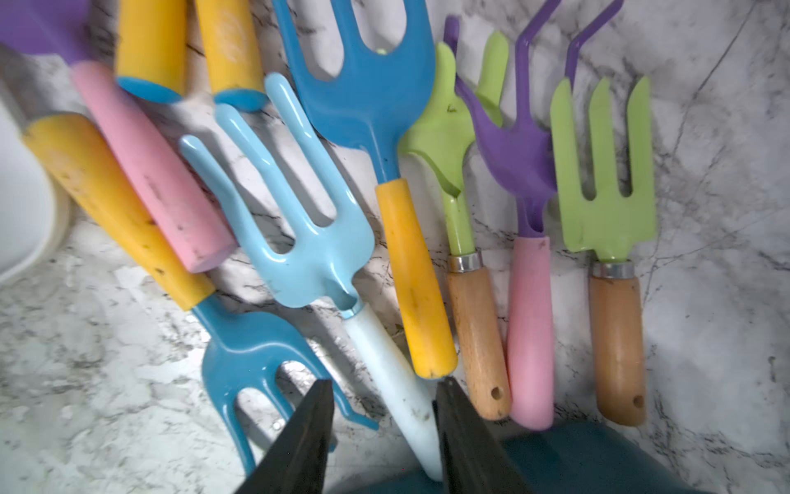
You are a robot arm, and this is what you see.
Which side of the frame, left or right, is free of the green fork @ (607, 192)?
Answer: left
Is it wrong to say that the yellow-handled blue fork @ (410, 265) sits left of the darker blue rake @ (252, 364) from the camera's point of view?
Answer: yes
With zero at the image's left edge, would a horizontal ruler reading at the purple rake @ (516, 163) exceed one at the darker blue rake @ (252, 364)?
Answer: yes
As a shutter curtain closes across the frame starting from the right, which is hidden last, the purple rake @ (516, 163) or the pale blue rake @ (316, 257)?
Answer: the pale blue rake
